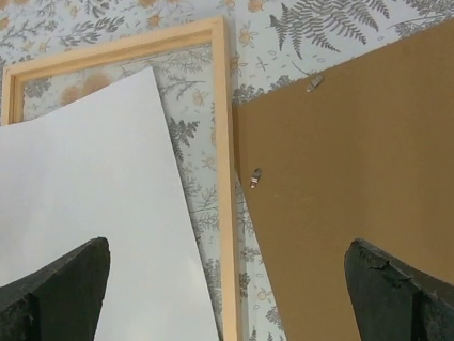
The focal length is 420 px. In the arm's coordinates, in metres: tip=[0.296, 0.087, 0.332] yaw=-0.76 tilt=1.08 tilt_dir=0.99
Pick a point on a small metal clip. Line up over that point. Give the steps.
Small metal clip: pixel (255, 179)
Where the gripper would land: (318, 263)
Gap right in the picture ≈ -0.067 m
Gap up in the picture ≈ 0.096 m
Picture right, in the arm's axes = (cos(yaw), sin(yaw)) = (cos(-0.76), sin(-0.76)) = (0.725, -0.689)
Picture up, in the arm's axes = (-sin(yaw), cos(yaw)) = (0.689, 0.725)
Move = gap right × picture right + gap up × picture up = -0.067 × (0.725, -0.689) + 0.096 × (0.689, 0.725) = (0.018, 0.116) m
Goal = tip + move = (0.296, 0.087) + (0.018, 0.116) = (0.314, 0.203) m
Distance to move = √(0.018² + 0.116²) = 0.117 m
Lined up before moving (within 0.02 m)? 0.117 ≥ 0.02, so no
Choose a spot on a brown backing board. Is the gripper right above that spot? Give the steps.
Brown backing board: pixel (428, 150)
Where the gripper would land: (318, 263)
Gap right in the picture ≈ 0.118 m
Gap up in the picture ≈ 0.114 m
Picture right, in the arm's axes = (cos(yaw), sin(yaw)) = (cos(-0.76), sin(-0.76)) = (0.725, -0.689)
Picture up, in the arm's axes = (-sin(yaw), cos(yaw)) = (0.689, 0.725)
Move = gap right × picture right + gap up × picture up = 0.118 × (0.725, -0.689) + 0.114 × (0.689, 0.725) = (0.164, 0.001) m
Goal = tip + move = (0.296, 0.087) + (0.164, 0.001) = (0.460, 0.088) m
Distance to move = √(0.164² + 0.001²) = 0.164 m
Lined up (within 0.02 m)? 0.164 ≥ 0.02, so no
